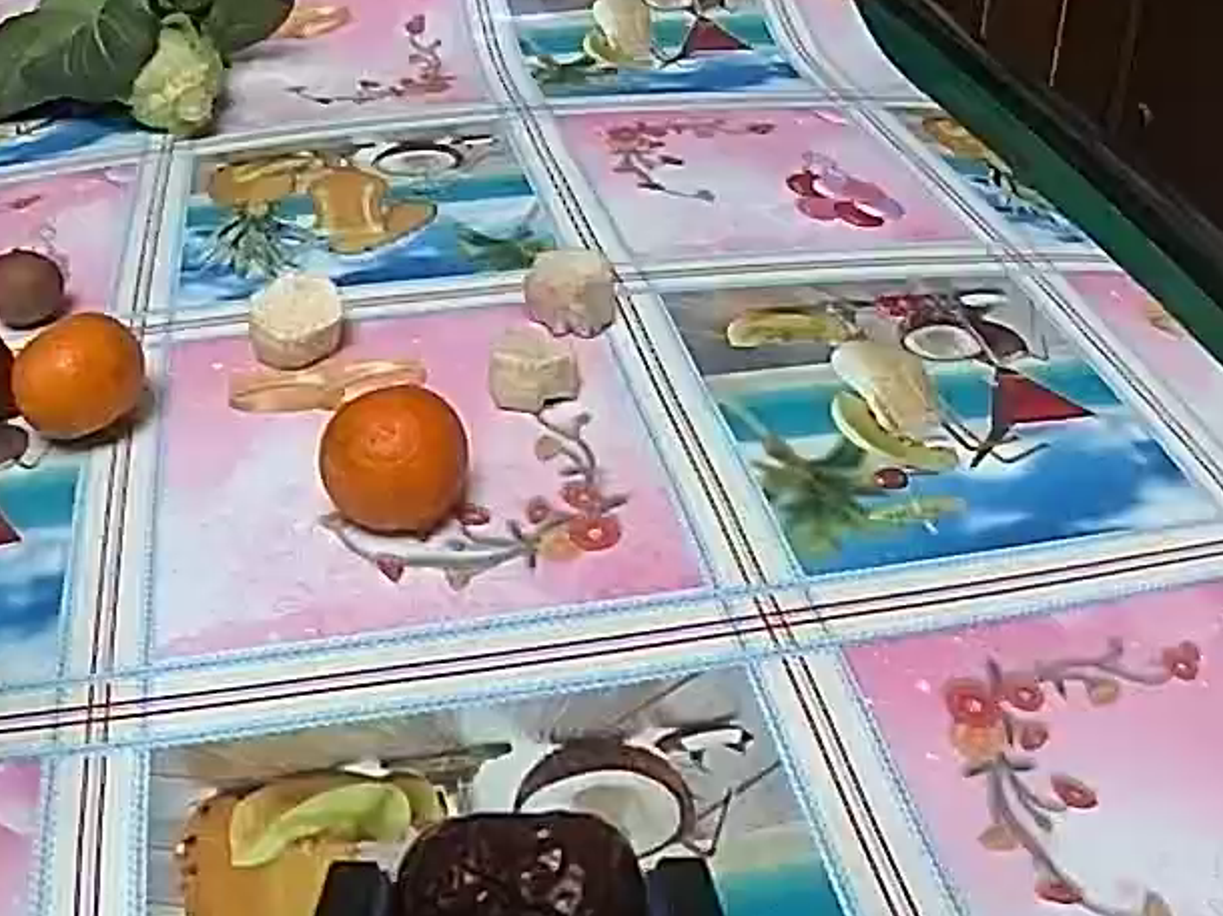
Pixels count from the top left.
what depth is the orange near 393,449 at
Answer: 257 millimeters
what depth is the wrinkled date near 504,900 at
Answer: 114 millimeters
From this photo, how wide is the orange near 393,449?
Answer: 32 millimeters
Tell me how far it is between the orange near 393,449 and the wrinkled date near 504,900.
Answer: 156 millimeters
